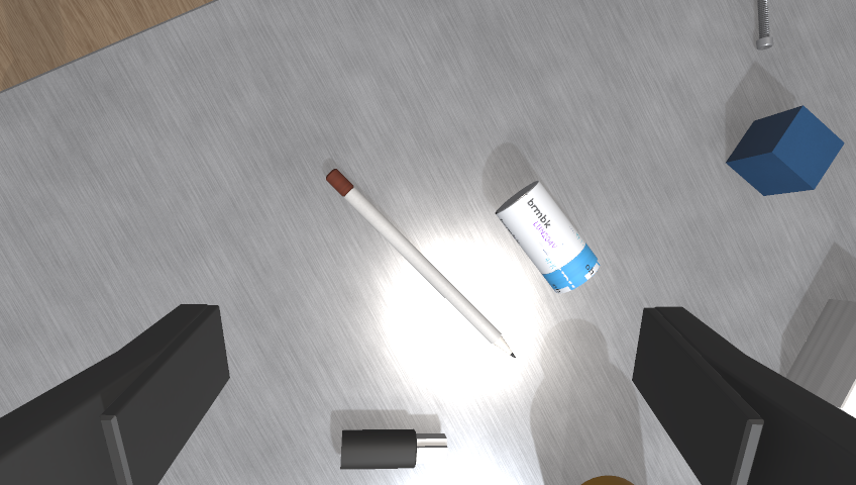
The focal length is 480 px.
**Question:** Can you tell me the distance from the gripper's fingers to the spot at (591,363)?
**Answer:** Estimated at 17 cm.

**Question:** Is the separation between the block at (785,153) and the tool tip below 48 cm?
**Answer:** Yes.

**Question:** Straight-line distance, gripper fingertips to the pen at (417,260)?
**Answer:** Around 12 cm to the pen at (417,260).

**Question:** What's the z-distance of the bolt at (763,26) from the camera?
**Answer:** That's 26 cm.

**Question:** What side-to-side motion aligns the claw with the plug at (391,449)?
**Answer:** Around 2 cm left.

